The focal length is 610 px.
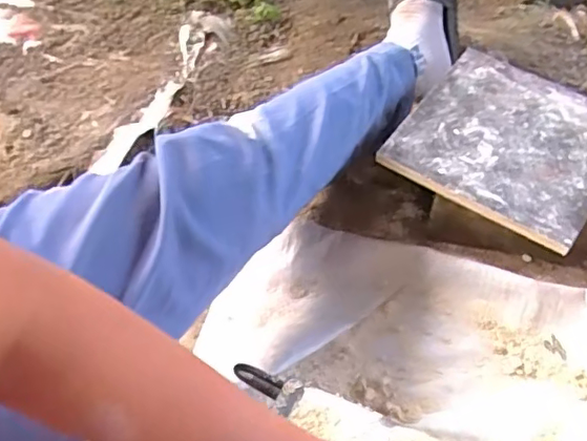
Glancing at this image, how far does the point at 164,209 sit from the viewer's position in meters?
0.530

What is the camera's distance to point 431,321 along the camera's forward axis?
729 mm

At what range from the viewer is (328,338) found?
709 mm

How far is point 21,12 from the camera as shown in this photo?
1058mm

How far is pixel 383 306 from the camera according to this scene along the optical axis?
0.742 m

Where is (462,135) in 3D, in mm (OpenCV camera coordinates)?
(215, -108, 770)

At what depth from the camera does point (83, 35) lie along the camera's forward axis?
101.5 cm

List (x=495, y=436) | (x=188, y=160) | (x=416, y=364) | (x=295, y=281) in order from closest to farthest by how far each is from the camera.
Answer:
(x=188, y=160) < (x=495, y=436) < (x=416, y=364) < (x=295, y=281)

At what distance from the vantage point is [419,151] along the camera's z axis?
29.77 inches

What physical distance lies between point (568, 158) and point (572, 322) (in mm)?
201

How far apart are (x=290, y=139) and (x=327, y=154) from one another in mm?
66

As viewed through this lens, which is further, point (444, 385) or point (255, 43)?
point (255, 43)

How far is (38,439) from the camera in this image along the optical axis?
421mm

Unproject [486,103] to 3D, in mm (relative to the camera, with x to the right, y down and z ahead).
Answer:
(259, -157, 809)

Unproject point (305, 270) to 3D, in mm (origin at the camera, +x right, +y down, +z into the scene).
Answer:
(15, 63, 775)

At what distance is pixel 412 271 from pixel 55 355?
0.525m

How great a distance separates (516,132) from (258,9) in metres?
0.507

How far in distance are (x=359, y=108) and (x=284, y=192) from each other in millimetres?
207

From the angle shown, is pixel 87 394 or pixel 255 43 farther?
pixel 255 43

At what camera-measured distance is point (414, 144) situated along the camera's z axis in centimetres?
76.1

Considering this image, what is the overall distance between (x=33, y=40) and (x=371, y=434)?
2.771ft

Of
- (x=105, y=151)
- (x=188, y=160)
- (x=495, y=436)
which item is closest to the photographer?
(x=188, y=160)

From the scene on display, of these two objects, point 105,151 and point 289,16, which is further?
point 289,16
